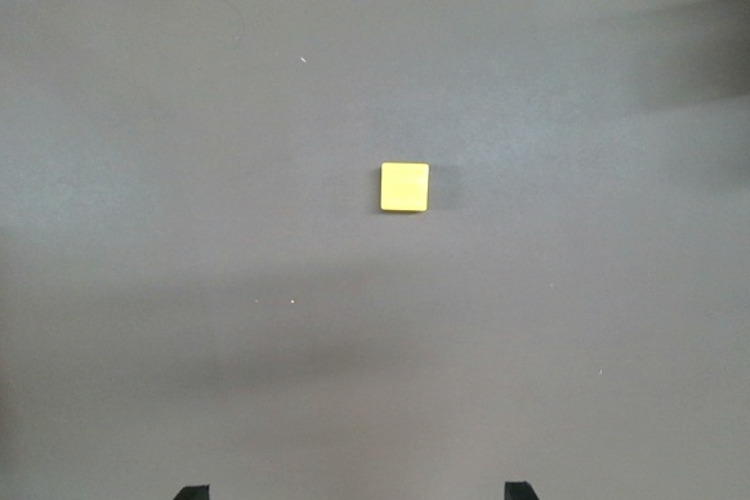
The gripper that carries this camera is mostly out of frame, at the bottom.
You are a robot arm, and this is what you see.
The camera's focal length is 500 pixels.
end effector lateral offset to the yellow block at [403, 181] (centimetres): 3 right
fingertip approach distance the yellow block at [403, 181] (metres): 0.39
